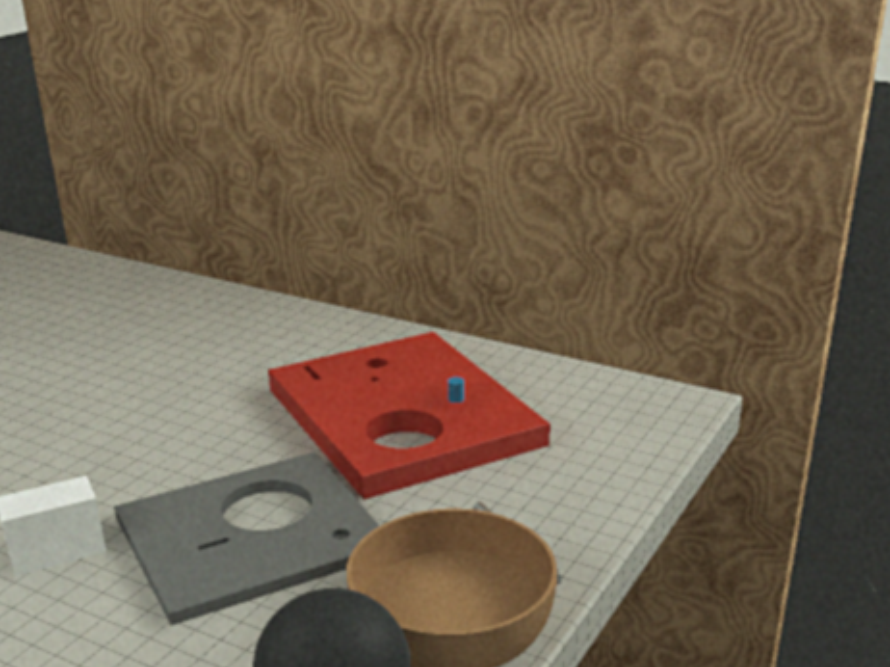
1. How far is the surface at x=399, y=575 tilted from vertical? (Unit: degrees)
Around 89 degrees.
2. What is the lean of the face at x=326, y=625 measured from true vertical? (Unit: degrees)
Around 71 degrees.
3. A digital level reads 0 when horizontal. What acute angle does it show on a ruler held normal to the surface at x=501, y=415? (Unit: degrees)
Around 90 degrees.
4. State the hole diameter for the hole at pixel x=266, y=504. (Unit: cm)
Around 5.1 centimeters.
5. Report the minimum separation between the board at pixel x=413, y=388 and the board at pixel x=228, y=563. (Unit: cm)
Around 0.8 centimeters.
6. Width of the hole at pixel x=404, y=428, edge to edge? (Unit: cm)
Around 4.8 centimeters.
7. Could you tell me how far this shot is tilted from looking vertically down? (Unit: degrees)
Around 65 degrees.
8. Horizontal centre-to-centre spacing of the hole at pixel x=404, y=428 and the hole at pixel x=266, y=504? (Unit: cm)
Around 10.3 centimeters.
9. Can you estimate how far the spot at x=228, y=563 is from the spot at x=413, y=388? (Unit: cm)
Around 20.1 centimeters.
